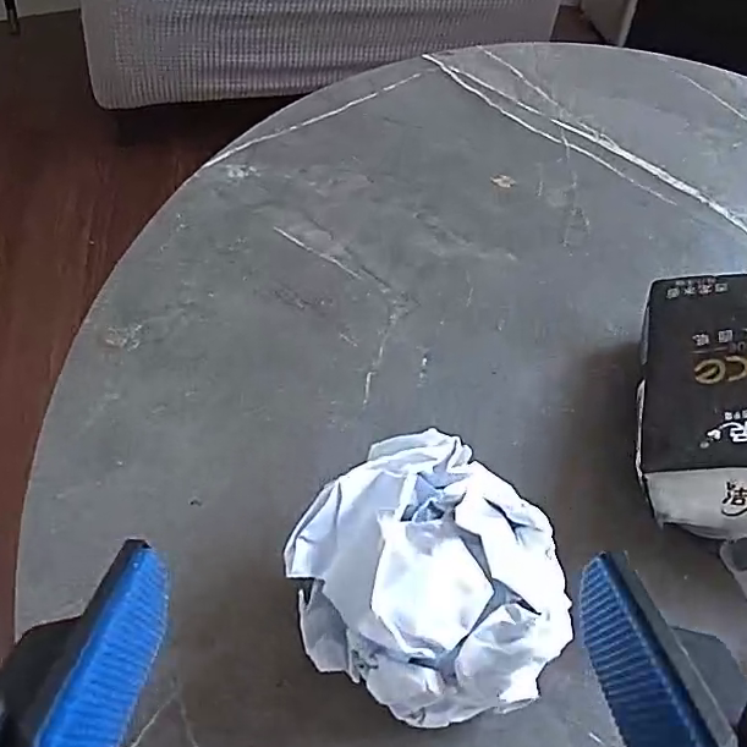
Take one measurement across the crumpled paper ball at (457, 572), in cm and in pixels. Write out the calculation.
Real span ≈ 5.0 cm
Edges: (297, 613), (557, 547)
Span in the image = √((557 − 297)² + (613 − 547)²) = 268 px
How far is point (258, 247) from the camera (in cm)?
22.0
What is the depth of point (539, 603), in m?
0.126
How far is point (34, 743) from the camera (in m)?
0.067
